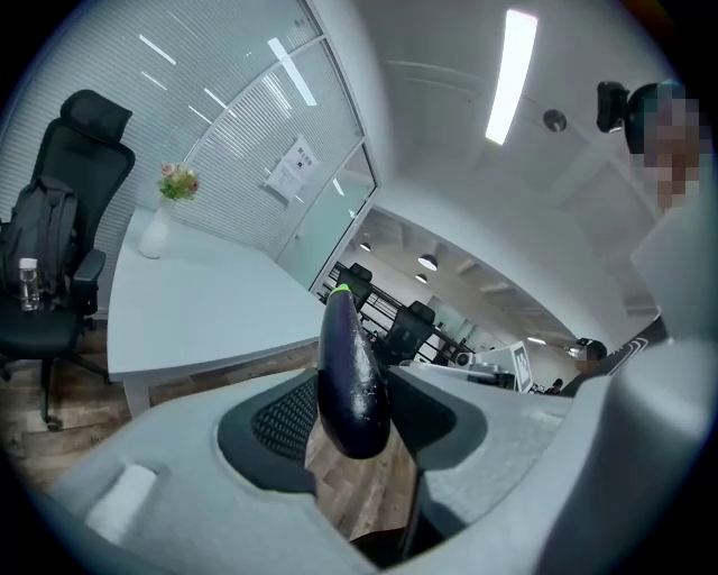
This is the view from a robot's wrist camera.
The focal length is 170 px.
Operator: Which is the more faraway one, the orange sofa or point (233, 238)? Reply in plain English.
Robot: I can't see the orange sofa here.
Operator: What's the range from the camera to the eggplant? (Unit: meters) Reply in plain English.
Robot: The camera is separated from the eggplant by 0.10 m.
